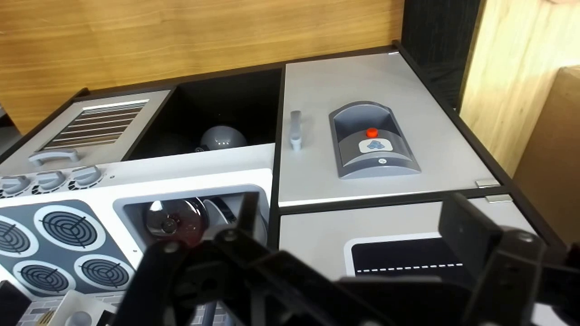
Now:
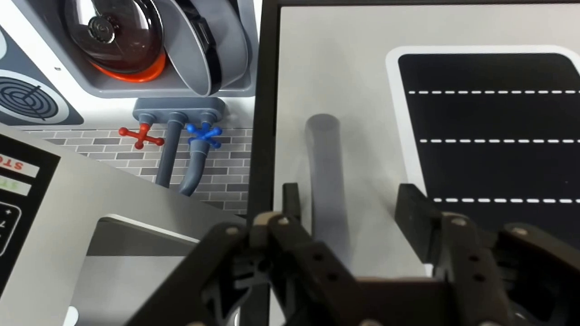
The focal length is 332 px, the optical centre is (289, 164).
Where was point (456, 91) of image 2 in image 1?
[386, 268]
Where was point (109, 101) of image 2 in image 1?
hidden
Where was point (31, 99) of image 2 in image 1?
[111, 273]
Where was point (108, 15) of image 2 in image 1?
[173, 215]
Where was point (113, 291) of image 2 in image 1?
out of view
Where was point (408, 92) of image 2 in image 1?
[356, 271]
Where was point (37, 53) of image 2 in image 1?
[124, 242]
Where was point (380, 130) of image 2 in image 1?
hidden
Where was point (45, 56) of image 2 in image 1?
[128, 243]
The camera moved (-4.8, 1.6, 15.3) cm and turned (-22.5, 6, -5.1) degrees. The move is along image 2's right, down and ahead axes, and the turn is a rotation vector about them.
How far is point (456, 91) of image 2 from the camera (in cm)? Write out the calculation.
Match in image 1: (386, 268)
Lens distortion: small
With the camera's turn undone = (386, 268) rotated by (22.5, -6, 5.1) degrees = (342, 140)
Shift in x = 342 - 456 = -114 px
Pixels from centre = 342 - 289 = 53 px
Depth = (focal length · move right - pixels from centre · move ahead) / shift = (332 · (-4.8) - 53 · 15.3) / (-114) = (-1593.6 - 810.9) / (-114) = -2404.5 / (-114) = 21.1 cm
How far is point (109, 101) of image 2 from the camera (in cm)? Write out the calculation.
Match in image 1: hidden, so can't triangulate
Depth by eye ≈ 48.2 cm
